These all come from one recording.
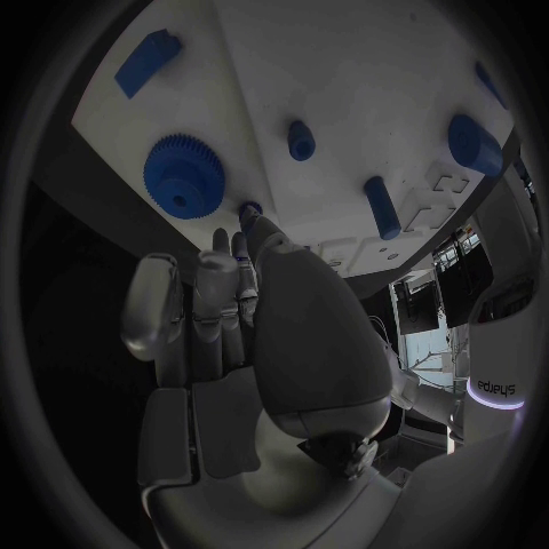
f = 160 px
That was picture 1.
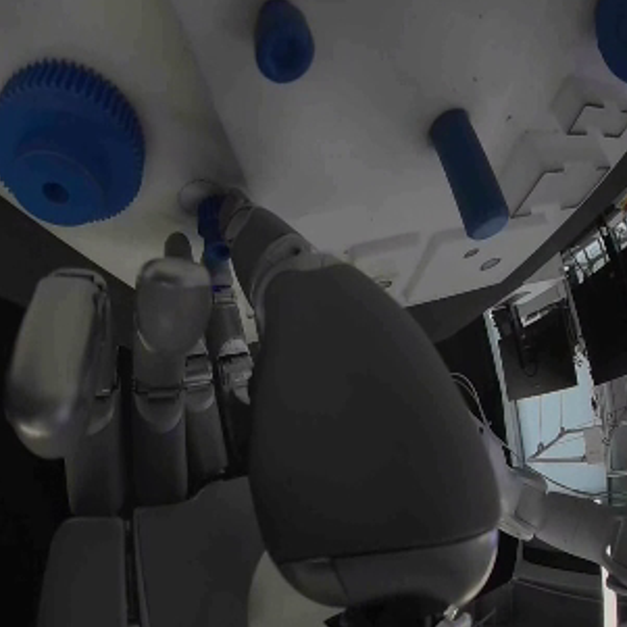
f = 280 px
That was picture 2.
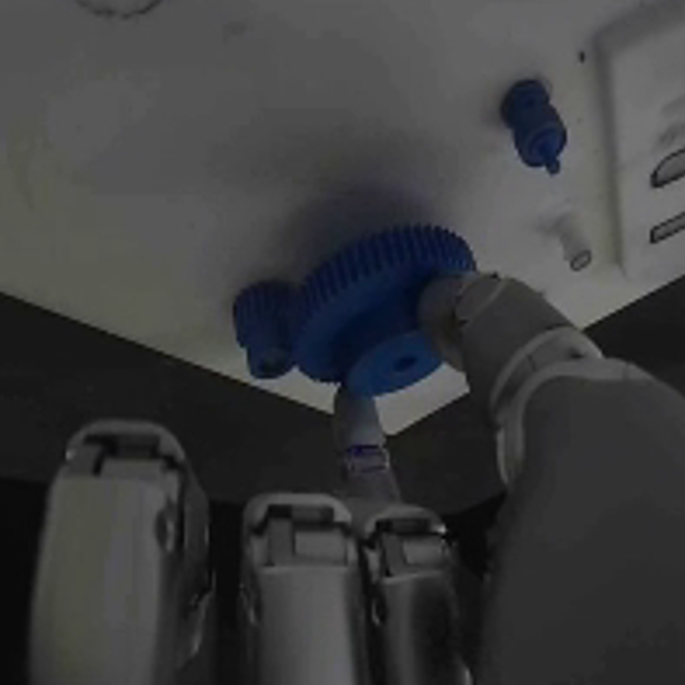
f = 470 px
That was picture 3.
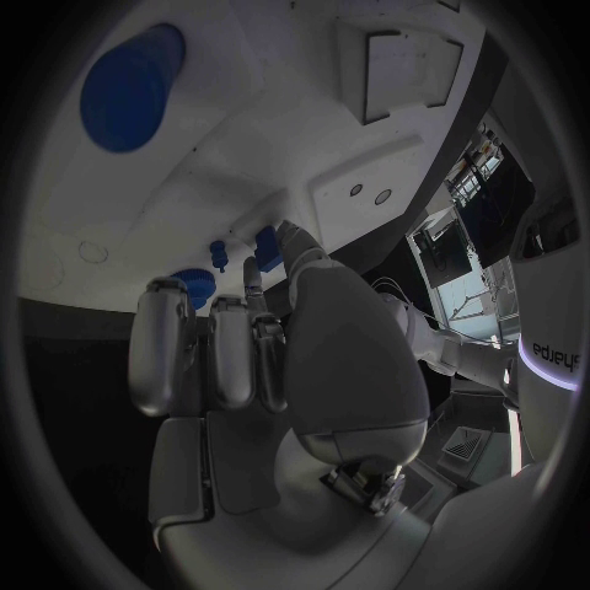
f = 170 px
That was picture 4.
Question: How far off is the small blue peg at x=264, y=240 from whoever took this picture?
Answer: I'd estimate 0.130 m.

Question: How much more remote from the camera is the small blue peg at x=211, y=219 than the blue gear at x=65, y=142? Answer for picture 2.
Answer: 0.060 m.

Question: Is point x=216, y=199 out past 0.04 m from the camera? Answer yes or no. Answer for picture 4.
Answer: yes

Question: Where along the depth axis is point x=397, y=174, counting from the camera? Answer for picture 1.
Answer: About 0.088 m from the camera.

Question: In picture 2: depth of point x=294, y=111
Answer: Roughly 0.080 m.

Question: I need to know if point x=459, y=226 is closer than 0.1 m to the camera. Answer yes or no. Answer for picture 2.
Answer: no

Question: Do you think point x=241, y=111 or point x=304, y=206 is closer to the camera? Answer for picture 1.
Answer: Point x=241, y=111.

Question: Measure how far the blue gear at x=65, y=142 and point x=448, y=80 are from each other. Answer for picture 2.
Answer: It comes to 0.124 m.

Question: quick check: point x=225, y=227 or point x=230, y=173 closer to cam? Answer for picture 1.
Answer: That would be point x=230, y=173.

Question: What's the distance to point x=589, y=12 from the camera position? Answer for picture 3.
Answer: Somewhere near 0.099 m.

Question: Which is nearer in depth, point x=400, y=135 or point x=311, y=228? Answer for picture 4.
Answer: Point x=400, y=135.

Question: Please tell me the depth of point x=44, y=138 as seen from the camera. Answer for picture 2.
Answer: Approximately 0.052 m.

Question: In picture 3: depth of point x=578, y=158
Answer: 0.140 m.

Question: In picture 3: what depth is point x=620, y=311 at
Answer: It's roughly 0.244 m from the lens.

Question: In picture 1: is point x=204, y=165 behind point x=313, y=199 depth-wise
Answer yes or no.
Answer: no

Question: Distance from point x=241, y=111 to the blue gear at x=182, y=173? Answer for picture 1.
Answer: It comes to 0.047 m.

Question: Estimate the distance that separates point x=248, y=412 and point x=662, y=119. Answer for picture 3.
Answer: About 0.200 m, straight-line.

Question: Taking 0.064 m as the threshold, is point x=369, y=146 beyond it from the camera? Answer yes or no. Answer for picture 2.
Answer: yes

